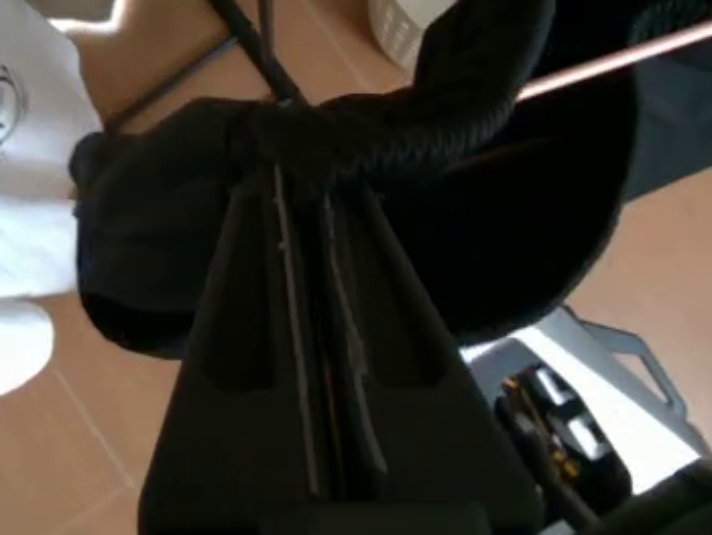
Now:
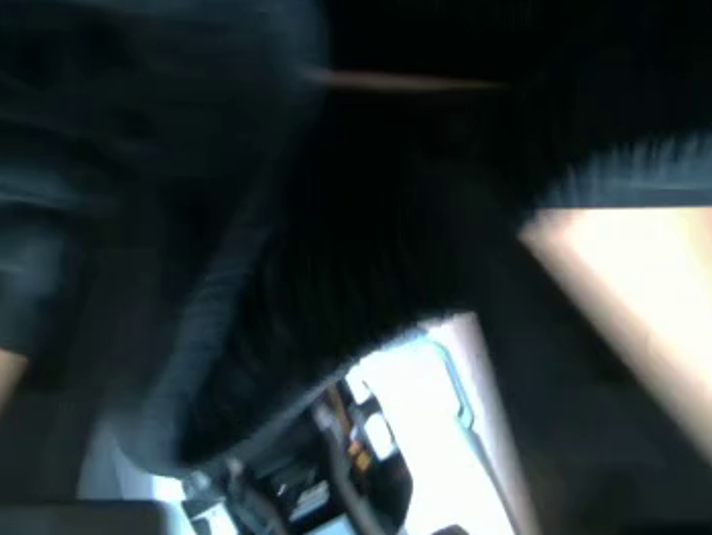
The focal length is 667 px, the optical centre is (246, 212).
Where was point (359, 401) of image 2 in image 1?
[558, 404]
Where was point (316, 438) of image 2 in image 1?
[523, 442]
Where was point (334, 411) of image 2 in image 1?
[532, 419]
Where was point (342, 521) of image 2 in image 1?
[557, 520]
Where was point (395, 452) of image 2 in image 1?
[608, 451]
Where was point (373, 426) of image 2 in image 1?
[576, 429]
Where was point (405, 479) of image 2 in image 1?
[624, 476]
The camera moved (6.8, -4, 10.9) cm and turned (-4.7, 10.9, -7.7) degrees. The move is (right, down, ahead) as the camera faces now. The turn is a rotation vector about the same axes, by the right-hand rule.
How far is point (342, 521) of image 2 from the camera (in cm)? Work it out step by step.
In image 1: (557, 520)
Lens distortion: small
Without the rotation = (557, 520) rotated by (4.7, -10.9, 7.7) degrees = (371, 467)
Shift in y = 467 - 521 = -54 px
Pixels from centre = 467 - 212 = 255 px
Depth = (focal length · move down - pixels from centre · move ahead) / shift = (667 · (-4) - 255 · 10.9) / (-54) = (-2668 - 2779.5) / (-54) = -5447.5 / (-54) = 100.9 cm
